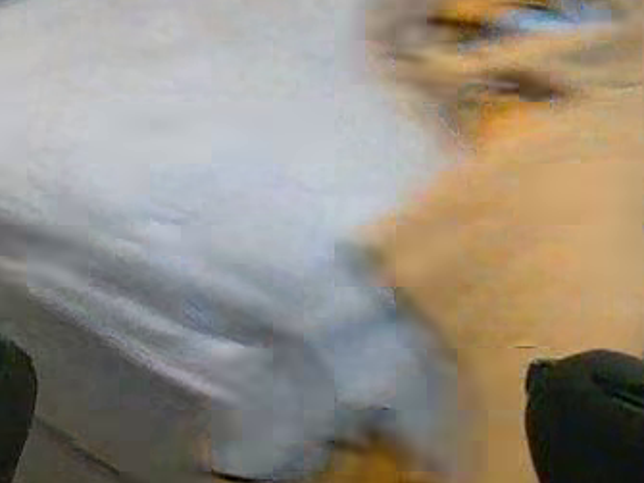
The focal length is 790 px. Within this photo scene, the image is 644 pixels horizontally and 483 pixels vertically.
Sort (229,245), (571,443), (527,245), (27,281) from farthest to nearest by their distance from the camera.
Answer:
(27,281) > (229,245) > (527,245) > (571,443)

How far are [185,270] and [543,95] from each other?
0.260m

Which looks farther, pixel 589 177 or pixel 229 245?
pixel 229 245

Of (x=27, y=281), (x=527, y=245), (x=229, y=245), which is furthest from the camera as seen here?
(x=27, y=281)

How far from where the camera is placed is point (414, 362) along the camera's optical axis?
43.5cm

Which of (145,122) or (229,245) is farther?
(145,122)

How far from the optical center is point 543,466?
0.338 ft

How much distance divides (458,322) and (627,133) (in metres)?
0.137

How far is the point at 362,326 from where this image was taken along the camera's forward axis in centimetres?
45.5

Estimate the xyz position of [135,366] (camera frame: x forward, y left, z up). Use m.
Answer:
(0.611, 0.148, -0.099)

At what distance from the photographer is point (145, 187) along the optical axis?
62.3cm

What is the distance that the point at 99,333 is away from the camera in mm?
627

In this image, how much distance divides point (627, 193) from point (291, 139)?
280 mm

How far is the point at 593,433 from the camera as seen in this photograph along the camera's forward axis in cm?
8.7

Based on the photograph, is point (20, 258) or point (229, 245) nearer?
point (229, 245)

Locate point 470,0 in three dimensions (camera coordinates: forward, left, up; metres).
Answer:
(0.612, -0.104, 0.172)

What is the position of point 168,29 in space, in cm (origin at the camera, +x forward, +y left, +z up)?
(92.0, 17.8, 24.1)

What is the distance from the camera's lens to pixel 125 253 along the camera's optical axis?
0.596 m

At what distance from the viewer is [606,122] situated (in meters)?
0.463

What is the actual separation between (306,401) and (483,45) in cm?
28.3

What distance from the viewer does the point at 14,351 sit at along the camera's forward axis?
95 millimetres

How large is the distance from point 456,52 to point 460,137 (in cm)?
7.5

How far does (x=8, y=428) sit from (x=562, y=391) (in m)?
0.065
